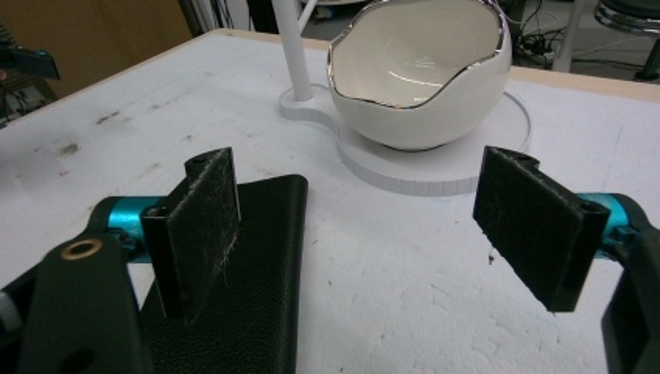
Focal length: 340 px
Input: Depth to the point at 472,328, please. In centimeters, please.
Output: 17.8
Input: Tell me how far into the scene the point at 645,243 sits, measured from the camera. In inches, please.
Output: 2.6
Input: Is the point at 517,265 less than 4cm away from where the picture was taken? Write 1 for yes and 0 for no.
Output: 0
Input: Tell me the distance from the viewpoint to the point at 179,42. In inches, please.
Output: 75.5
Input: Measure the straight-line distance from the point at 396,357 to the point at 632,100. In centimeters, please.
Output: 31.3
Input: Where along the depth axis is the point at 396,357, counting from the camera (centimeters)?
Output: 17.4
